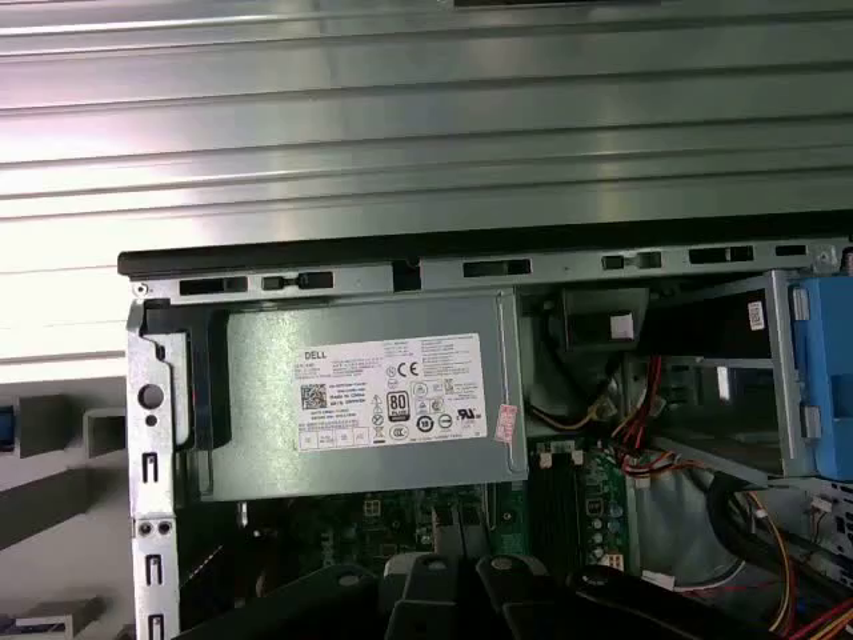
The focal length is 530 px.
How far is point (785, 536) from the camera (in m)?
0.35
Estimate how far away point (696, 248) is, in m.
0.21
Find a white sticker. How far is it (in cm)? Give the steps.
Pixel: (389, 392)
Edges: (294, 401), (483, 384)
Apparent span = √((483 - 294)² + (401 - 384)²) = 190 px
Real span ≈ 7.7 cm
Distance = focal length · real span / apparent span = 530 · 7.7 / 190 = 21.5 cm
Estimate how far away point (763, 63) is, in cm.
39.2
